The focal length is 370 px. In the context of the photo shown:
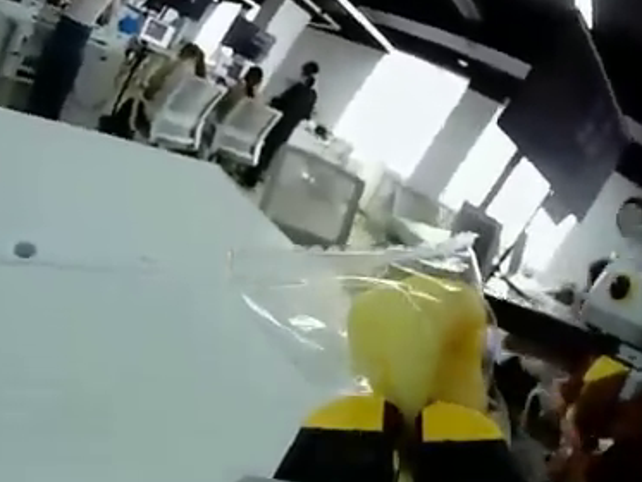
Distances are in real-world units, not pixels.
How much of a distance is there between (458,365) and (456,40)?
4138 mm

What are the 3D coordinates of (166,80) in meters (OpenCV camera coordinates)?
(-1.126, -1.055, 2.179)

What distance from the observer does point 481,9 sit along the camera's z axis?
2.662m

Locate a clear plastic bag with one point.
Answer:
(336,293)

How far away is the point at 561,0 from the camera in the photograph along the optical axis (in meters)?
1.808

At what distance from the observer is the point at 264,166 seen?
3.323 m

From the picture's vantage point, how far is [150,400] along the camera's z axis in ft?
1.135

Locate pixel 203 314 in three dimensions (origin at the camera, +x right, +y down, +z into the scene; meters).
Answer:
(-0.182, 0.110, 0.529)

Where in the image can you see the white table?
[61, 345]

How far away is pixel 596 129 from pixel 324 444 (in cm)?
101.3

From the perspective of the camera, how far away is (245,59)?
3.149 metres

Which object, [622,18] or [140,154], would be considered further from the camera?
[622,18]

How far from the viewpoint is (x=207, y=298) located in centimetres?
56.4

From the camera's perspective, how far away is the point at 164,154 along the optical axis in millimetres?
965

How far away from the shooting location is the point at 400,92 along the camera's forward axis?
458.0cm

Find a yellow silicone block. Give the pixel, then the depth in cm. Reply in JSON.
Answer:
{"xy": [419, 336], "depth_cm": 10.9}

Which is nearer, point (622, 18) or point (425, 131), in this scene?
point (622, 18)

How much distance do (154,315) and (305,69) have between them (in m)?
3.169

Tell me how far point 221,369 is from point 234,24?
3.232m

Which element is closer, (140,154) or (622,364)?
(622,364)
